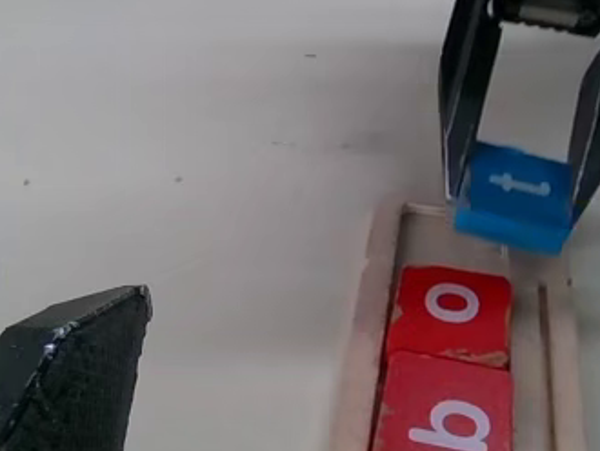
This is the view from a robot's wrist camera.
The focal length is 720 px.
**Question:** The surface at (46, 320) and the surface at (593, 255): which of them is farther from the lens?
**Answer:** surface at (593, 255)

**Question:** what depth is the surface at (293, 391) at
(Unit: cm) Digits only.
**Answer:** 17.7

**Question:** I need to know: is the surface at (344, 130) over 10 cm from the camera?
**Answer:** yes

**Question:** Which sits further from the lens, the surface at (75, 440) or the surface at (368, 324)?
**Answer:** surface at (368, 324)

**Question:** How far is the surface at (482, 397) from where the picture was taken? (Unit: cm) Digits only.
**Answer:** 16.5

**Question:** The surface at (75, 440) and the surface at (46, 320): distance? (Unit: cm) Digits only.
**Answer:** 1.4

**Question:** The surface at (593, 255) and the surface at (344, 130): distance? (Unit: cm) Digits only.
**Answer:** 9.7

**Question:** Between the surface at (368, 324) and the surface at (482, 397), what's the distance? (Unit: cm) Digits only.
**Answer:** 3.7

